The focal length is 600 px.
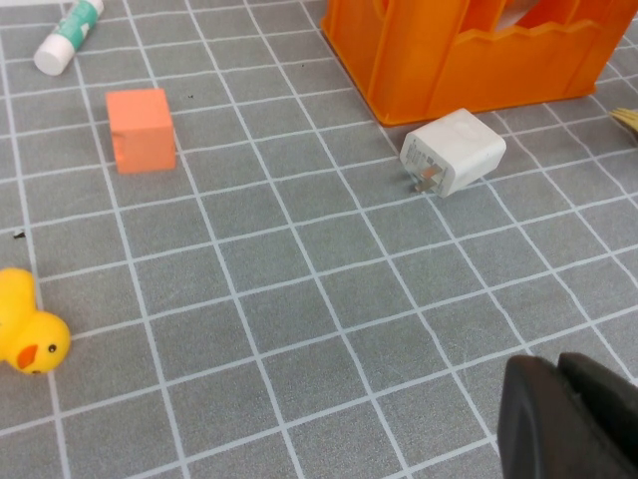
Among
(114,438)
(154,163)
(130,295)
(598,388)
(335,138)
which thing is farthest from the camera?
(335,138)

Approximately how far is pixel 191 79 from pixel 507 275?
26.8cm

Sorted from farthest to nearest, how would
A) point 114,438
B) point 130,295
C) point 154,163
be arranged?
point 154,163
point 130,295
point 114,438

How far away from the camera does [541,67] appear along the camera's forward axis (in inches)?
17.98

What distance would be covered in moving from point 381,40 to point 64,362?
0.935ft

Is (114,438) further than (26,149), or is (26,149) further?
(26,149)

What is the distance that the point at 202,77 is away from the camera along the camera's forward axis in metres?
0.46

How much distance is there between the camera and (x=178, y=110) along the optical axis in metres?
0.43

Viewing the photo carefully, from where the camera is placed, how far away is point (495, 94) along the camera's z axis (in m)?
0.46

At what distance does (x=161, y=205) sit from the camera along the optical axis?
374 millimetres

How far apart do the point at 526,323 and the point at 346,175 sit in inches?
5.96

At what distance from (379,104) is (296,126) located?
0.211 ft

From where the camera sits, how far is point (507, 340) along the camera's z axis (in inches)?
13.68

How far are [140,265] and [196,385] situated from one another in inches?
3.23

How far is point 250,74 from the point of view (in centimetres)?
46.7

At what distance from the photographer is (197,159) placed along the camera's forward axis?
0.40 meters

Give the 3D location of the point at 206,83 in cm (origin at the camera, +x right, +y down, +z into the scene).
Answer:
(-8.2, -12.4, 45.3)

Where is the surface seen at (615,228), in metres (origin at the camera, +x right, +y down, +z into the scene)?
(0.205, -0.015, 0.417)

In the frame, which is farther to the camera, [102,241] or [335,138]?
[335,138]

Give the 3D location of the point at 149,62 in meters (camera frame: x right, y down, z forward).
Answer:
(-0.126, -0.141, 0.459)

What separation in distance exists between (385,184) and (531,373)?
32.0 cm

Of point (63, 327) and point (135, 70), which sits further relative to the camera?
point (135, 70)

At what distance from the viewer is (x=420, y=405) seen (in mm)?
315
